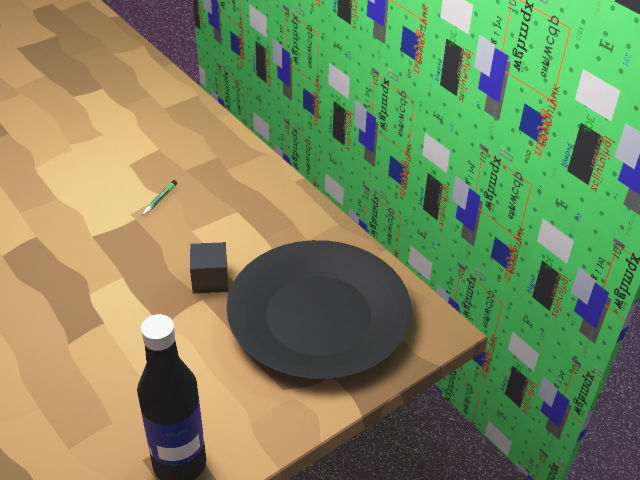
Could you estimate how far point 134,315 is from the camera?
1134 millimetres

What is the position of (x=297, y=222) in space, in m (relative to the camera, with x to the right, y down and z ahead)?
(-0.033, -0.025, 1.268)

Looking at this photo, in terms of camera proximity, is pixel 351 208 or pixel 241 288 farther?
pixel 351 208

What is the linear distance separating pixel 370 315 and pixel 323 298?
67 mm

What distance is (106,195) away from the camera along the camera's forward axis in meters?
1.301

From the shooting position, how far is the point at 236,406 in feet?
3.396

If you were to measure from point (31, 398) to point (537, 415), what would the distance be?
3.373 ft

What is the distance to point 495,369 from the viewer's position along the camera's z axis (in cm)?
175.9

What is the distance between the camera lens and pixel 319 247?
120.3 centimetres

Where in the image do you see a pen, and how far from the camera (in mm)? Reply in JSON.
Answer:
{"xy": [160, 196], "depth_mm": 1290}

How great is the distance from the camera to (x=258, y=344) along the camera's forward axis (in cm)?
108.4

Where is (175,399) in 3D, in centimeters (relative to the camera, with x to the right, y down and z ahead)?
(-14.2, 15.7, 86.1)

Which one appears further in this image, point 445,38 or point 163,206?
point 445,38

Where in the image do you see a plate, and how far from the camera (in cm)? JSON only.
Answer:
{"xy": [318, 309], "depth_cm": 114.3}

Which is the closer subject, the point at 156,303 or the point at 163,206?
the point at 156,303

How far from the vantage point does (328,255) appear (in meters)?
1.199

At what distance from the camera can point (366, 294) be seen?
1162 mm

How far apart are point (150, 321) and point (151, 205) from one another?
1.563ft

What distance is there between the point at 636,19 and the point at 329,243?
1.643 feet
